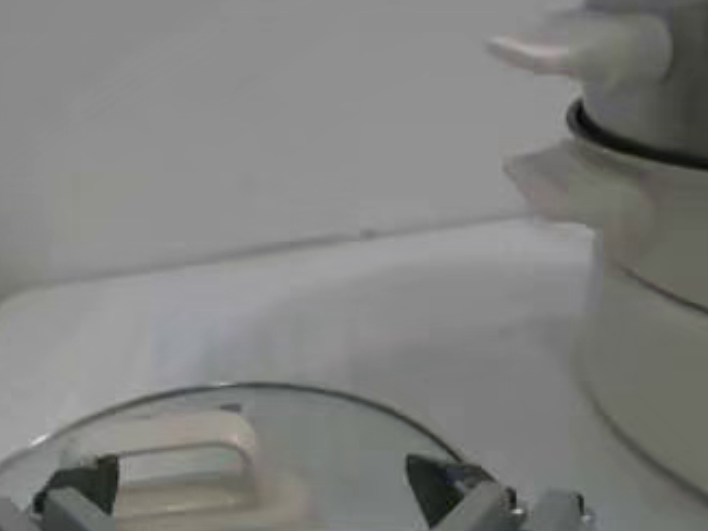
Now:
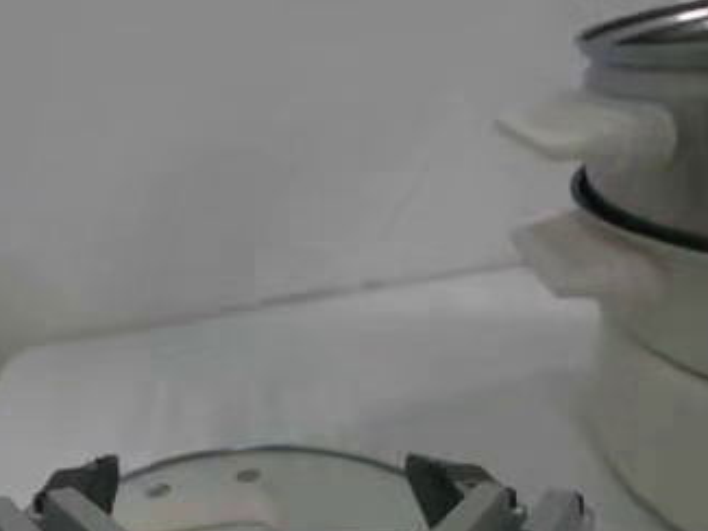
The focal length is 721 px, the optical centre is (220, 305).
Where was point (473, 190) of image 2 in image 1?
[475, 137]
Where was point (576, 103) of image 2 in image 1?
[571, 19]
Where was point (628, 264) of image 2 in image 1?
[620, 187]
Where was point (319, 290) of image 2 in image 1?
[314, 238]
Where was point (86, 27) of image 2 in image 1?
out of view
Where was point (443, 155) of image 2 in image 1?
[444, 100]
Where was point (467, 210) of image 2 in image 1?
[467, 157]
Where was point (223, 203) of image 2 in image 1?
[218, 146]
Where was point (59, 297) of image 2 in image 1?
[52, 240]
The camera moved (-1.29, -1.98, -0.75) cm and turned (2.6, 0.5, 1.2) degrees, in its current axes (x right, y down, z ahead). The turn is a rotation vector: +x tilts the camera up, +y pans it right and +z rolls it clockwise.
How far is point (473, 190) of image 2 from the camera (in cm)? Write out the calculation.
In image 1: (475, 137)
Lens distortion: small
Corrected for the turn = (475, 137) rotated by (-2.6, -0.5, -1.2) degrees = (462, 166)
Disparity in y = 166 - 190 = -24 px
Pixels from centre = 166 - 305 = -139 px
Depth = (focal length * move down - pixels from centre * move ahead) / disparity = (721 * (-1.98) - (-139) * (-0.75)) / (-24) = (-1427.58 - 104.25) / (-24) = -1531.83 / (-24) = 63.8 cm
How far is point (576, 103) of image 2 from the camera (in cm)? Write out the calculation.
In image 1: (571, 19)
Lens distortion: small
Corrected for the turn = (571, 19) rotated by (-2.6, -0.5, -1.2) degrees = (552, 50)
Disparity in y = 50 - 103 = -53 px
Pixels from centre = 50 - 305 = -255 px
Depth = (focal length * move down - pixels from centre * move ahead) / disparity = (721 * (-1.98) - (-255) * (-0.75)) / (-53) = (-1427.58 - 191.25) / (-53) = -1618.83 / (-53) = 30.5 cm
